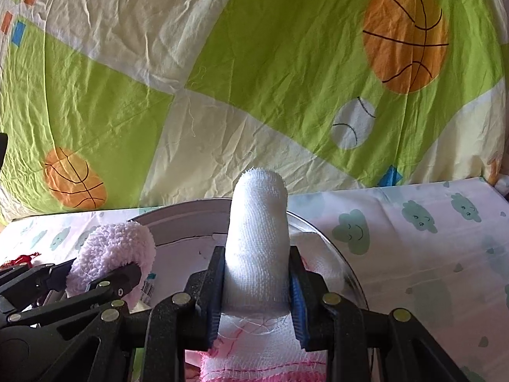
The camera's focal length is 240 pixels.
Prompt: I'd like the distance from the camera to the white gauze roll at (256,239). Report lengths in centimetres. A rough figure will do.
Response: 10 cm

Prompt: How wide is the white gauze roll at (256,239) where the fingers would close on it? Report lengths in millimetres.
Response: 29 mm

